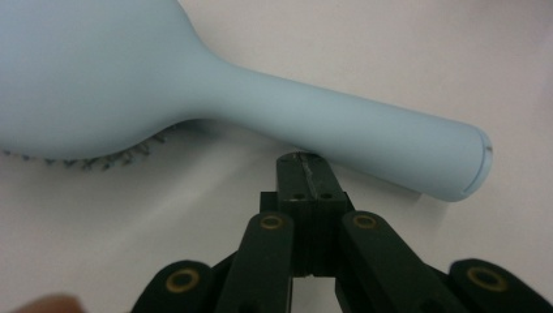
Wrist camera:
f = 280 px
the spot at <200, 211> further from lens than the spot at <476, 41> No
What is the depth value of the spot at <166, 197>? Around 10.7 centimeters.
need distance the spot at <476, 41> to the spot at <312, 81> approx 10.4 centimeters
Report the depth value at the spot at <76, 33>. Around 7.9 centimeters.
